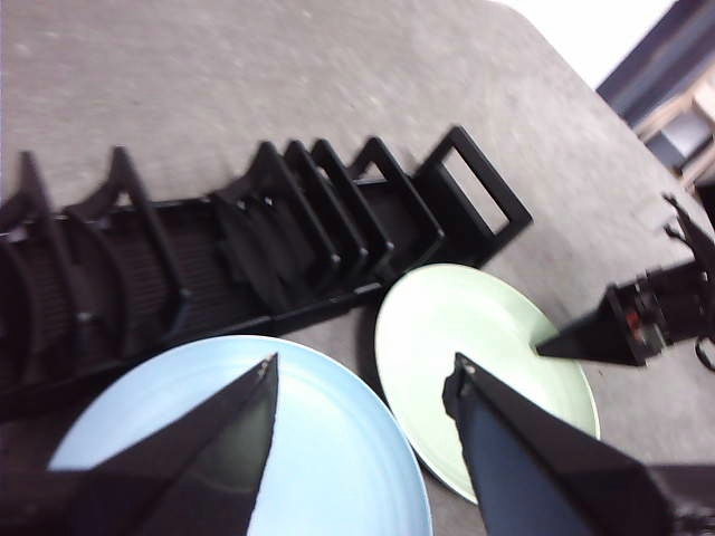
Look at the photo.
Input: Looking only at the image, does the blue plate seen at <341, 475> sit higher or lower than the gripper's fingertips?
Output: lower
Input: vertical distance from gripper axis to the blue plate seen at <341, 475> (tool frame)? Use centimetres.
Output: down: 15.5
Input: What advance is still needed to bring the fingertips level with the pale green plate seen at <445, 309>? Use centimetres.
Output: 28.6
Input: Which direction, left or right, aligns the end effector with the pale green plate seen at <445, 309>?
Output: right
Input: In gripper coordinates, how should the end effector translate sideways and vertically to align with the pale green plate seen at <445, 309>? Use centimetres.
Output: right: 6.6; down: 11.2
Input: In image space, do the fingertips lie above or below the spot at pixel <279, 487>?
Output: above
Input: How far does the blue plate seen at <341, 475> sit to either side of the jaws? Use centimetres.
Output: left: 1.6
